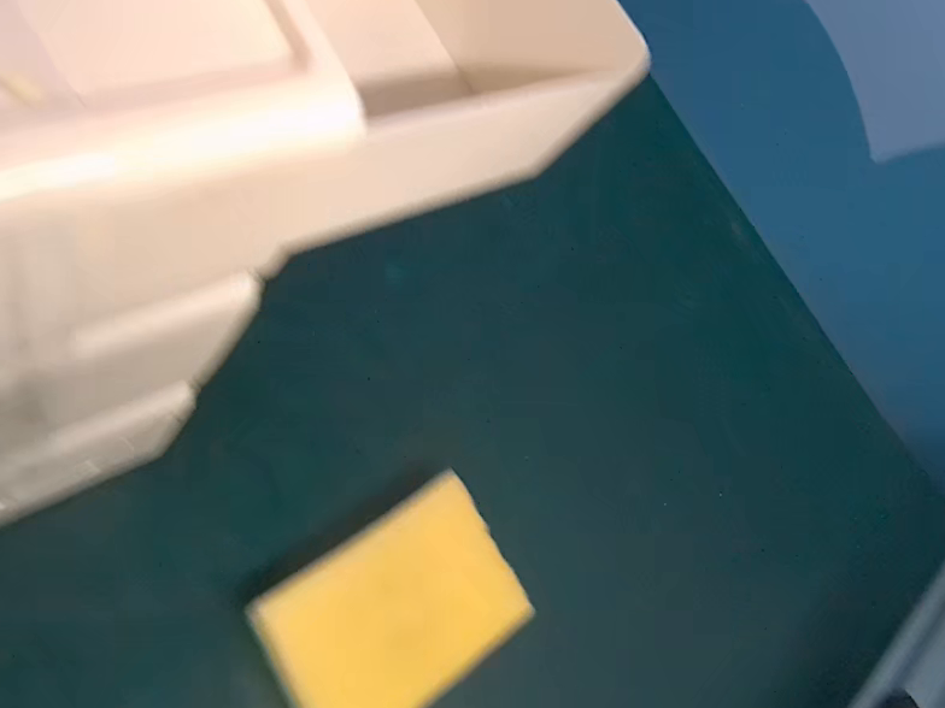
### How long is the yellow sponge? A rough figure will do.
About 110 mm.

